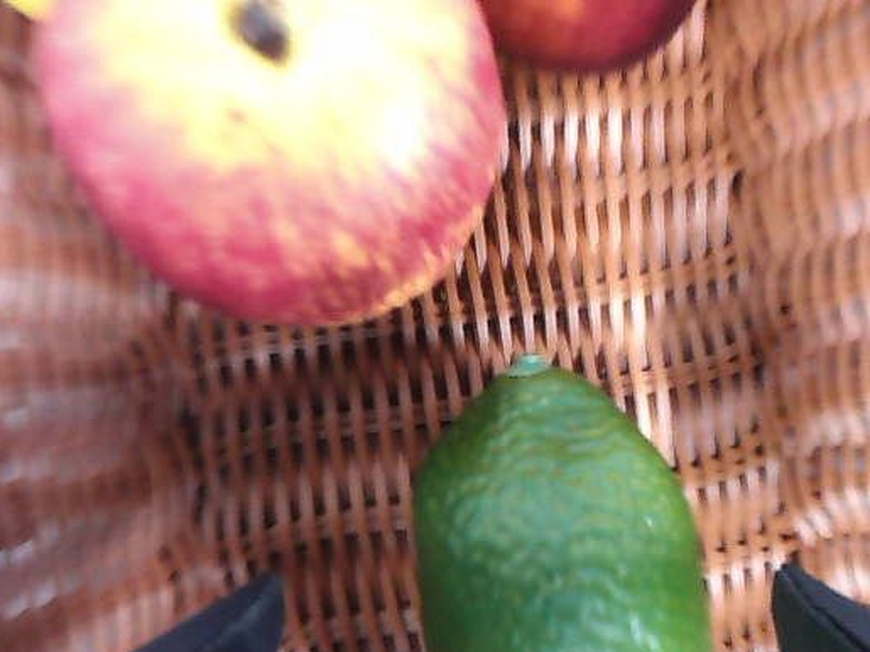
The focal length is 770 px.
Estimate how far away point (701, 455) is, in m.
0.180
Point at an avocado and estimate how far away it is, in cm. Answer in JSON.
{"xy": [561, 590], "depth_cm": 11.8}
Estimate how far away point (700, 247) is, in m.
0.180
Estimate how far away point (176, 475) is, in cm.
16.2
